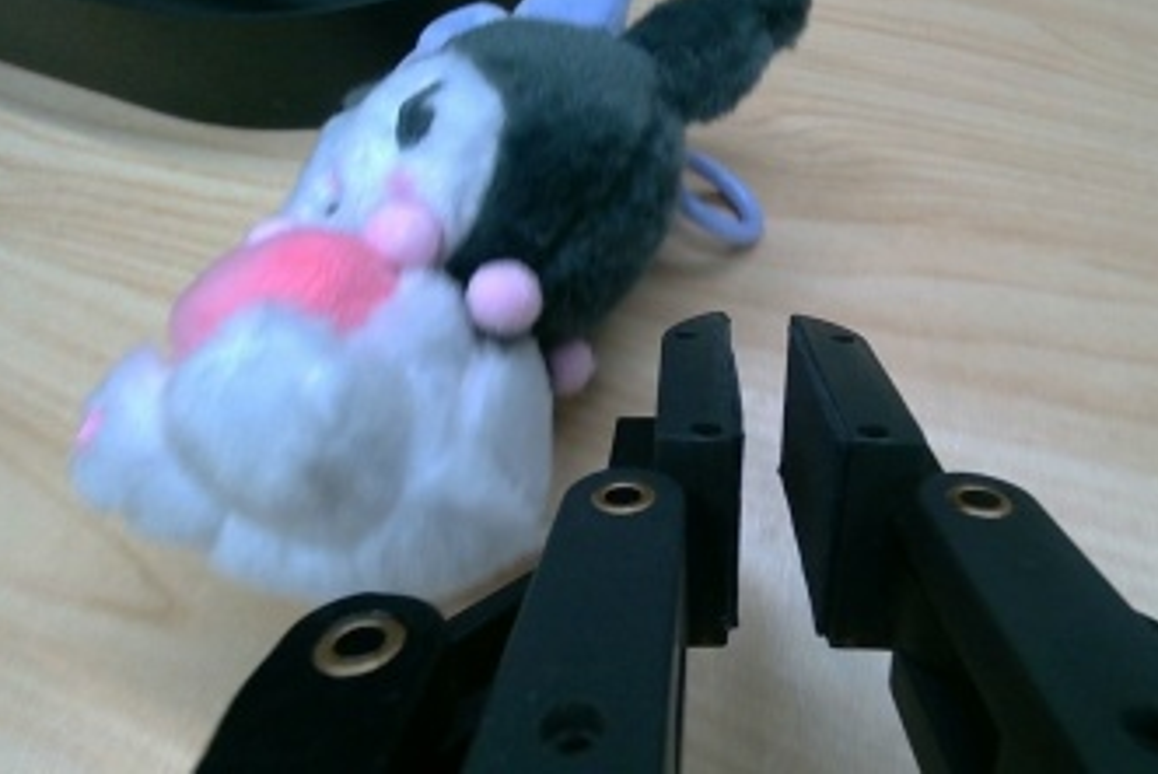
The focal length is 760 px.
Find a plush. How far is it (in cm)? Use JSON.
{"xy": [316, 439], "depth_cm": 7.8}
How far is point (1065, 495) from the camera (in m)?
0.135
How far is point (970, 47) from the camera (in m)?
0.217
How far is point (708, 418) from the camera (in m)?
0.077
